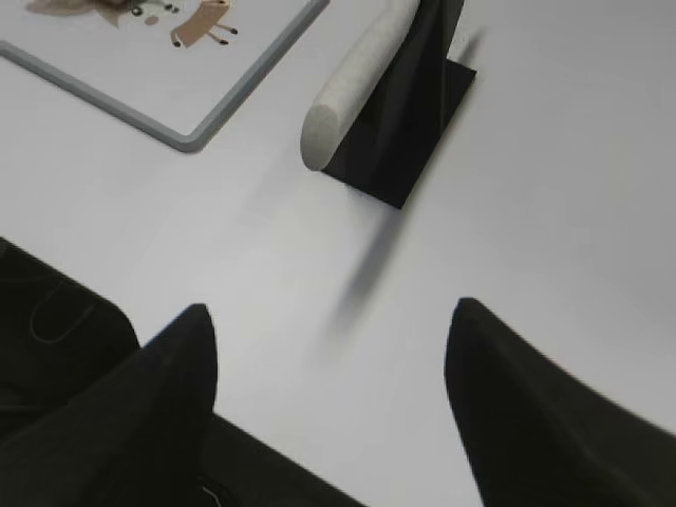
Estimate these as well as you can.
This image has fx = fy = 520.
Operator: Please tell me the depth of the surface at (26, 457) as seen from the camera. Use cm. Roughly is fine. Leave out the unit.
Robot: 6
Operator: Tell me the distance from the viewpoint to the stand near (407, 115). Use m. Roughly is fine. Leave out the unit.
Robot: 0.40
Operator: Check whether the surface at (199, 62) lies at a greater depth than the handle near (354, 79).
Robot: Yes.
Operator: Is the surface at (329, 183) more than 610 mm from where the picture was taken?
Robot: No.
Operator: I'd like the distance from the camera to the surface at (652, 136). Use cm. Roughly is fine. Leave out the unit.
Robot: 44
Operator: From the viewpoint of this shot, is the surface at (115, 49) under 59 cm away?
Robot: Yes.
